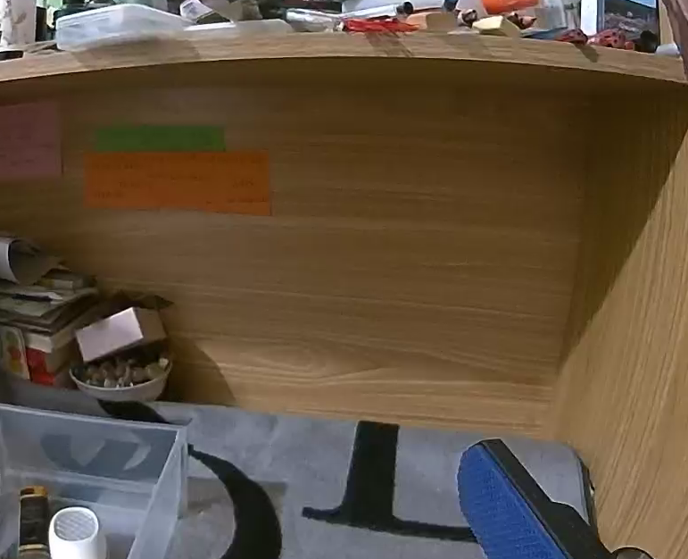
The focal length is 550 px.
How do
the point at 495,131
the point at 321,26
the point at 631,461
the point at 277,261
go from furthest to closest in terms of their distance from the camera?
the point at 277,261
the point at 495,131
the point at 631,461
the point at 321,26

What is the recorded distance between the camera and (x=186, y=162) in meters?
0.540

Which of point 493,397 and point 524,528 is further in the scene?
point 493,397

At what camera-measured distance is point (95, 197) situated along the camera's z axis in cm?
55.5

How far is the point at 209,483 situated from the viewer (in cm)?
43.4

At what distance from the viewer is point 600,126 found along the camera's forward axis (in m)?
0.467

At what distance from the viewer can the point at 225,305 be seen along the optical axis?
0.579 metres

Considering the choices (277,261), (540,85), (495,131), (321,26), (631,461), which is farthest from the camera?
(277,261)

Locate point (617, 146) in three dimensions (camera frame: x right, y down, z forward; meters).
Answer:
(0.245, -0.114, 0.431)

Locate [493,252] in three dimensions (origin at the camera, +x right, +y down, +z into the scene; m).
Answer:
(0.153, -0.027, 0.543)

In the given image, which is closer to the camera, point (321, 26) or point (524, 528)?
point (524, 528)

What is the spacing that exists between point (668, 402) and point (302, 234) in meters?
0.375

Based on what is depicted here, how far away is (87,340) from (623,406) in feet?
1.655

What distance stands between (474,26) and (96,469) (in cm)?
41.5

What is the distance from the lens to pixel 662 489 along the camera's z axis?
30.3 centimetres

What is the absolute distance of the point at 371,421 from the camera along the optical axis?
600 mm

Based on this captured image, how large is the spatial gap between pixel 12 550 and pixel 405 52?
1.401 ft

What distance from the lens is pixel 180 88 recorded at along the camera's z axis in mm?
517

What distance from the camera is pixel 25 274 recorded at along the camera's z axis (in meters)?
0.518

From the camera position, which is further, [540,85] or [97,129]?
[97,129]

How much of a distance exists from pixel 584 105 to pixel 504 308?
0.727 feet

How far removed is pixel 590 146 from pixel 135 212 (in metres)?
0.480

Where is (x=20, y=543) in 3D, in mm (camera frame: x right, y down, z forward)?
(-220, 190, 305)
